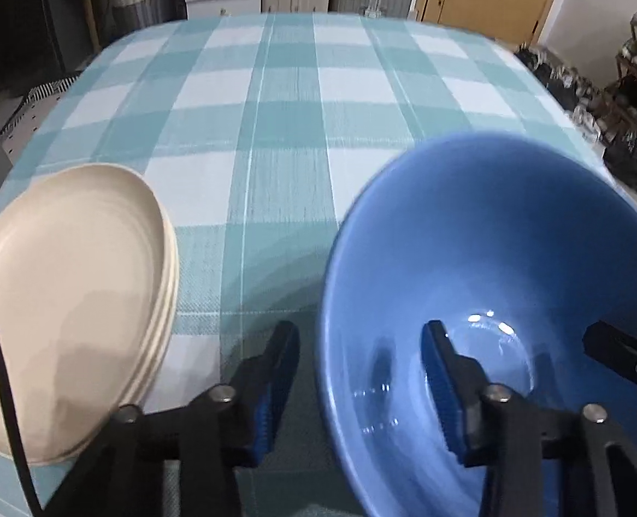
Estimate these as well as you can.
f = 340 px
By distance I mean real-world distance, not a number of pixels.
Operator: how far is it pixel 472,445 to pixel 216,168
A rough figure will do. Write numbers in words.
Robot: Twenty-four centimetres
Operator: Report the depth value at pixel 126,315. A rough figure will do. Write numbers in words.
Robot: Seventeen centimetres
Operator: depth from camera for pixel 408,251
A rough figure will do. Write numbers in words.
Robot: Thirteen centimetres
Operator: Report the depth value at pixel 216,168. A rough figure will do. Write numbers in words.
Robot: Twenty-five centimetres
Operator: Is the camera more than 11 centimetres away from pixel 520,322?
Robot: Yes
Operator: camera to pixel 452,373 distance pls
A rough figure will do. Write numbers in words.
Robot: Eight centimetres
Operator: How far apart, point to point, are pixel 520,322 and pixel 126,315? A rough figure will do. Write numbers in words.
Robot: Twenty-two centimetres
